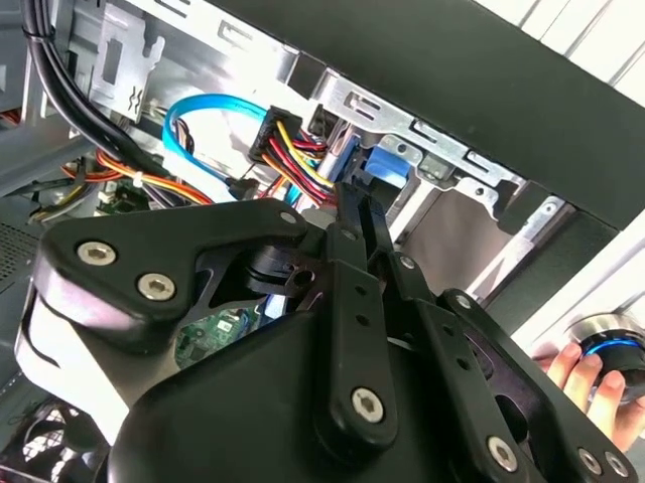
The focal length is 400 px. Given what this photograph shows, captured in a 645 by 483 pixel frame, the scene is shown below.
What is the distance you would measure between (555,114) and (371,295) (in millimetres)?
88

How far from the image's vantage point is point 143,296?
0.226 feet

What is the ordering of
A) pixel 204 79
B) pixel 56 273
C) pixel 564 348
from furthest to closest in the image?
1. pixel 564 348
2. pixel 204 79
3. pixel 56 273

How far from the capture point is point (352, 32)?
12.0 cm

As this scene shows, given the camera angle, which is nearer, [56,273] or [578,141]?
[56,273]

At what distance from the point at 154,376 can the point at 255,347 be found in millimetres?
18

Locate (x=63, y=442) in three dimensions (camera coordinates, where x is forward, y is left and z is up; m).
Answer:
(0.337, 0.220, -0.174)

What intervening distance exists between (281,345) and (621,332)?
397 mm

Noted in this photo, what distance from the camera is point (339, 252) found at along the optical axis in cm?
10.9

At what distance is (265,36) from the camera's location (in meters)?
0.127

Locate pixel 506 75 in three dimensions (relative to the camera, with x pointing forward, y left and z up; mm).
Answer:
(121, -57, 50)

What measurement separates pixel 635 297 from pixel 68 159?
470 mm

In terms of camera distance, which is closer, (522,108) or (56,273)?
(56,273)

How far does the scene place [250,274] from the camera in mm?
109

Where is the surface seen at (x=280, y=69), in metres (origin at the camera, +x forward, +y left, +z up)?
(0.133, 0.014, 0.057)

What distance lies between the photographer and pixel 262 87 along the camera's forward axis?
29.6 centimetres

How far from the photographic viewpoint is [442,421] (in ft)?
0.246

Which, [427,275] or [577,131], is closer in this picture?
[577,131]

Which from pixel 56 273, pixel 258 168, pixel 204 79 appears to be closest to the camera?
pixel 56 273

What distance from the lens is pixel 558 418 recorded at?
0.088 meters

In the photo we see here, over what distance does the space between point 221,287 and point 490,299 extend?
0.114 m

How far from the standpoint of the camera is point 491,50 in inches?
4.66
